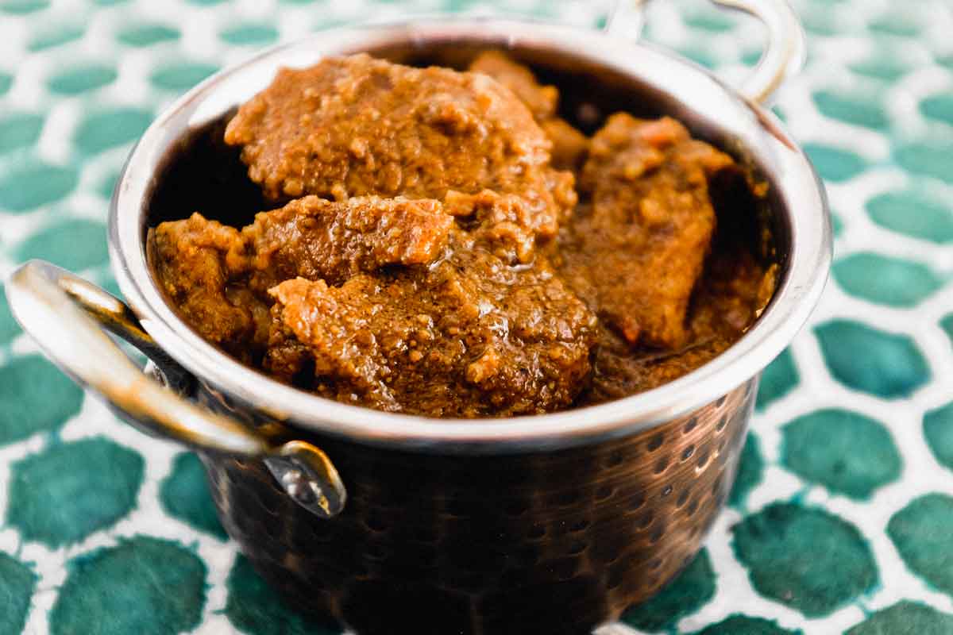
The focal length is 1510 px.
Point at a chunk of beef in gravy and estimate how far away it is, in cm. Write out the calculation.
Location: (396, 137)
Opposite edges: (233, 117), (571, 177)
Size in the image = sqrt((571 - 233)^2 + (177 - 117)^2) = 343 px
Physical size ≈ 6.5 cm
Depth = focal length * physical size / size in the image = 1510 * 6.5 / 343 = 28.6 cm
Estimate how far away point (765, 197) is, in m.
0.293
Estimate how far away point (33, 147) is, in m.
0.398
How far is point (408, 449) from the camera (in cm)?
23.6
